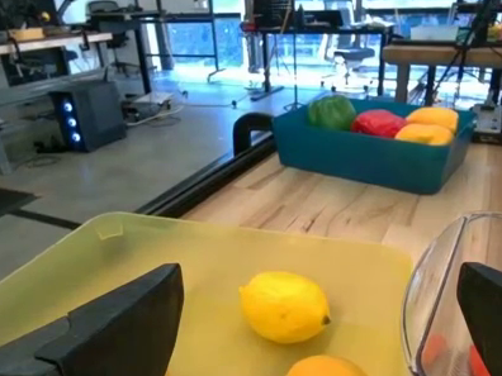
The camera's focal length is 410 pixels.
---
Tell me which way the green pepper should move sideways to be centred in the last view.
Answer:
left
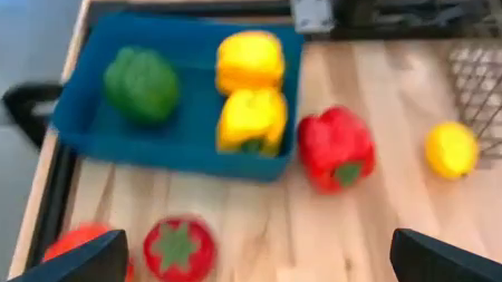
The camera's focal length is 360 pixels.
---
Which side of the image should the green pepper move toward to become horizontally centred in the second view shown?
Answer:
right
